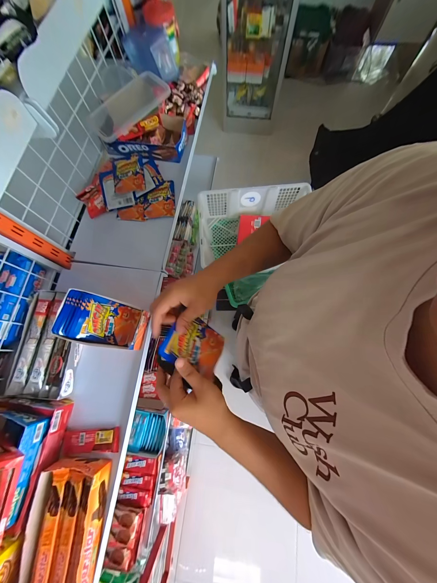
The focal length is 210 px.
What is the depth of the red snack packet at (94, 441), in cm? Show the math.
Opposite edges: (62, 443), (119, 439)
Actual size ≈ 12.4 cm
Apparent size = sqrt((119 - 62)^2 + (443 - 439)^2) = 57 px
Depth = focal length * actual size / apparent size = 210 * 12.4 / 57 = 45.7 cm
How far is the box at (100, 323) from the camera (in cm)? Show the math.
Opposite edges: (58, 311), (144, 336)
Actual size ≈ 20.3 cm
Apparent size = sqrt((144 - 58)^2 + (336 - 311)^2) = 90 px
Depth = focal length * actual size / apparent size = 210 * 20.3 / 90 = 47.4 cm
